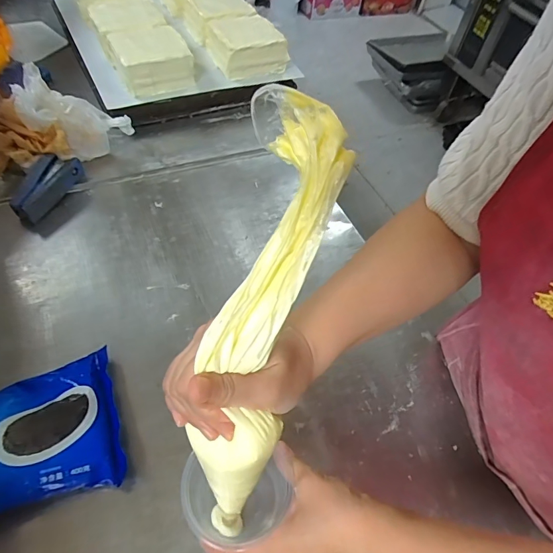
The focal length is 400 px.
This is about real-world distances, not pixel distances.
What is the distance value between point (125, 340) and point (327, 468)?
0.279 meters

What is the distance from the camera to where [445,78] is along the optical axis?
2.186 metres

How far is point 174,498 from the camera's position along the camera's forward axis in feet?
1.313

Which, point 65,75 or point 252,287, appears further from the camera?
point 65,75

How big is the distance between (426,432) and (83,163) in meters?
0.640

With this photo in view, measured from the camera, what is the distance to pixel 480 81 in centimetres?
197.6

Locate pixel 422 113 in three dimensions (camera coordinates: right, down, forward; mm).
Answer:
(860, -961, 2362)

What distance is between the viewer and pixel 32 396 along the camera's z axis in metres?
0.403

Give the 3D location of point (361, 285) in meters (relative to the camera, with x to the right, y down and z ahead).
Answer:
(0.069, 0.007, 0.326)

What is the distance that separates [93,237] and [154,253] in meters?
0.100

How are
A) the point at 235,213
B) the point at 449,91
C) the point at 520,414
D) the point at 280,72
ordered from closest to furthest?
the point at 520,414 < the point at 235,213 < the point at 280,72 < the point at 449,91

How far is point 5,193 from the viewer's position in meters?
0.619

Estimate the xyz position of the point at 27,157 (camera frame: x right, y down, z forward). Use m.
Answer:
(-0.389, -0.186, 0.627)

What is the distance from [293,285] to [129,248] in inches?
16.52

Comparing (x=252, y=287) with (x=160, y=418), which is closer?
(x=252, y=287)

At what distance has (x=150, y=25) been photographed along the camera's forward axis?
30.39 inches

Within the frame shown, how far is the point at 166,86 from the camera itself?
2.450 ft

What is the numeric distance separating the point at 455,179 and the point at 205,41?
0.729m

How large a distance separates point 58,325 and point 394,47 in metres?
2.581

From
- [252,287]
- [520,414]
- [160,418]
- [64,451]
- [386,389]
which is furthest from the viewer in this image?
[386,389]

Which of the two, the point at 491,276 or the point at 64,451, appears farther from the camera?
the point at 64,451

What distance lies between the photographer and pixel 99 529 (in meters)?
0.377

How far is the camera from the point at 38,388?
41.6 cm
